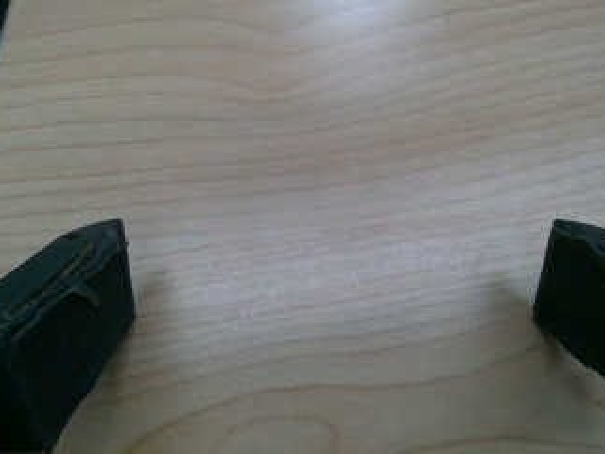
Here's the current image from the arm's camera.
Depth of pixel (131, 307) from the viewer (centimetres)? About 9.8cm.
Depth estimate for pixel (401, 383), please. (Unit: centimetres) About 9.4cm.
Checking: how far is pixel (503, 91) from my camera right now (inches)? About 5.0in.
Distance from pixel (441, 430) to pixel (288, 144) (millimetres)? About 83mm.
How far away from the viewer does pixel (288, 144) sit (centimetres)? About 12.0cm.
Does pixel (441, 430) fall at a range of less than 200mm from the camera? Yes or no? Yes.
